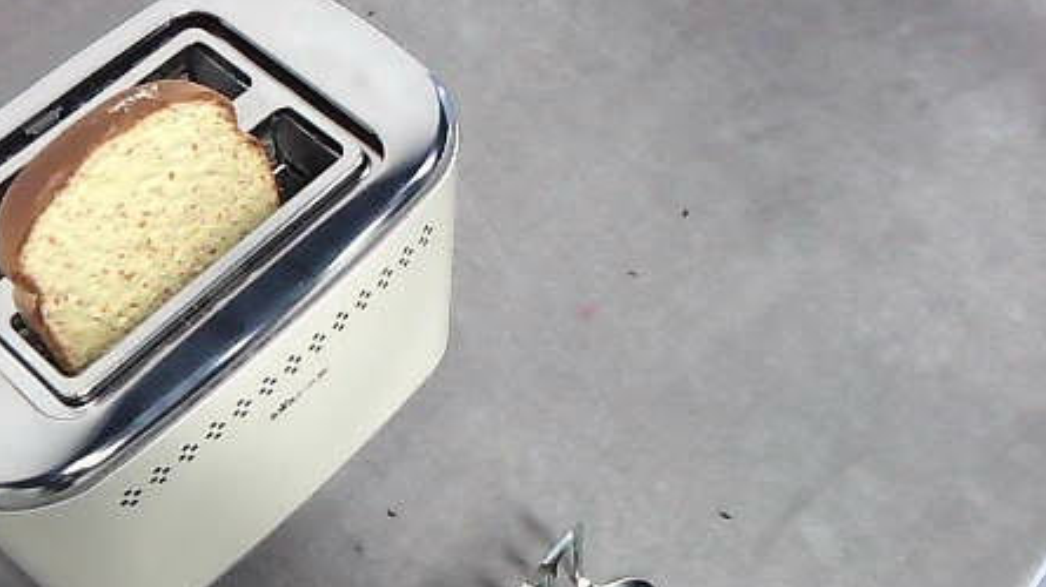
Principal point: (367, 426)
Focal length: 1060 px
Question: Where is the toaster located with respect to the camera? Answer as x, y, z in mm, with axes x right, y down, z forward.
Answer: (-86, 19, 382)

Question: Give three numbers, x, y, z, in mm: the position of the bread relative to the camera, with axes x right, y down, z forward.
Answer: (-76, -86, 377)

